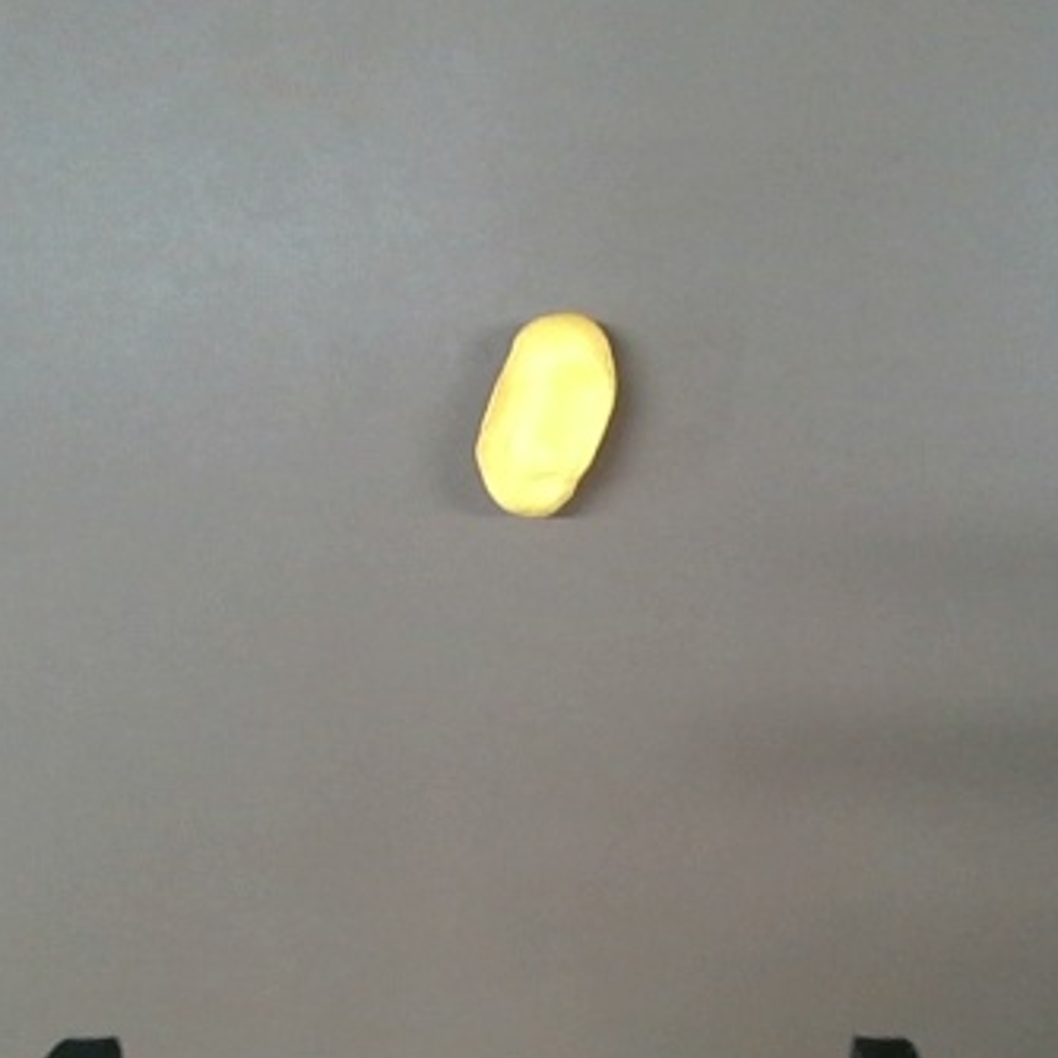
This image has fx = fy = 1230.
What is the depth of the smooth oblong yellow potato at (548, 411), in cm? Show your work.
Physical size ≈ 9.3 cm
Opposite edges: (511, 512), (584, 316)
Size in pixels = sqrt((584 - 511)^2 + (512 - 316)^2) = 209 px
Depth = focal length * physical size / size in pixels = 1230 * 9.3 / 209 = 54.7 cm
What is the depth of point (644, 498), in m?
0.597
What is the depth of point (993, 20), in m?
0.541
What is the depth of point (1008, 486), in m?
0.583
